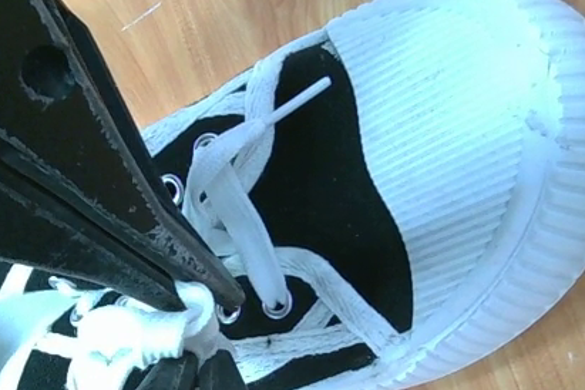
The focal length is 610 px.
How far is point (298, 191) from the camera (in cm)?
15.2
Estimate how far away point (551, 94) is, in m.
0.120
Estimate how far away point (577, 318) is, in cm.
15.2
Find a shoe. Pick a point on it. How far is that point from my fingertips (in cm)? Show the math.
Where the fingertips would meet: pixel (201, 358), depth ~ 14.9 cm
Shoe: pixel (393, 170), depth ~ 13.9 cm
Ahead = object depth - fingertip depth = 13.9 - 14.9 = -1.0 cm
Right of the fingertips ~ 4.4 cm
Down from the fingertips ~ -4.4 cm
Distance = sqrt(ahead**2 + right**2 + down**2) = sqrt((-1.0)**2 + 4.4**2 + (-4.4)**2) = 6.3 cm
